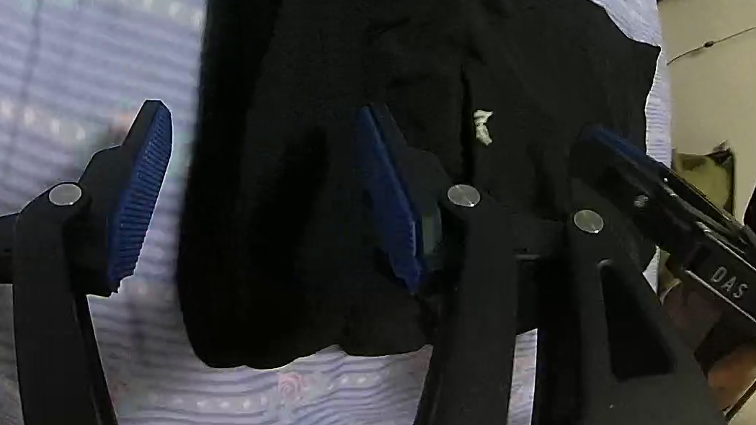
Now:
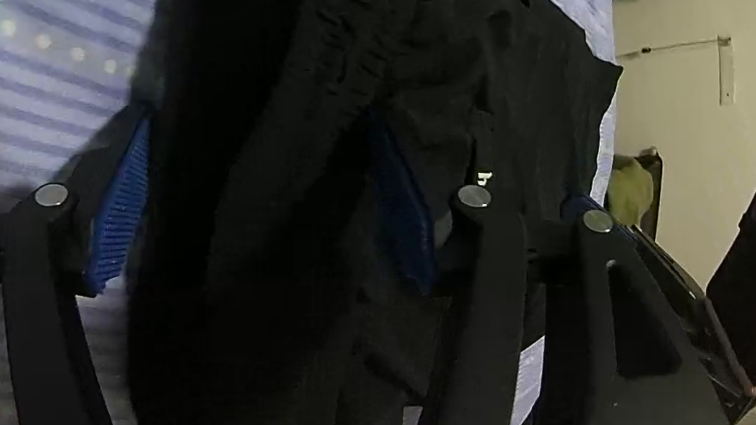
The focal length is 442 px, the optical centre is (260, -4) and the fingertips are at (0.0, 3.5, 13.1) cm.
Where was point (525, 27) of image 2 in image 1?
[525, 3]
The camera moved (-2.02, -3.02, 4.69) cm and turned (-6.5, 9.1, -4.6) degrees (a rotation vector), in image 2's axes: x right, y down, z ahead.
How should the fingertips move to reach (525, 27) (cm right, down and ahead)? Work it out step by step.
Same point in image 1: (525, 3)
Lens distortion: significant, but it mostly cancels in the depth
Corrected for the turn = (525, 3) rotated by (6.5, -9.1, 4.6) degrees = (438, -29)
Shift in x = 438 - 525 = -87 px
Pixels from centre = 438 - 260 = 178 px
Depth = (focal length × move right - pixels from centre × move ahead) / shift = (442 × (-2.02) - 178 × 4.69) / (-87) = (-892.84 - 834.82) / (-87) = -1727.66 / (-87) = 19.9 cm
Right of the camera ≈ 13.7 cm
Down from the camera ≈ 1.6 cm
Offset = (right, down, depth) - fingertips = (13.7, 1.6, 19.9) - (0.0, 3.5, 13.1) = (13.7, -1.9, 6.8) cm
Is that point where the fingertips would close? no
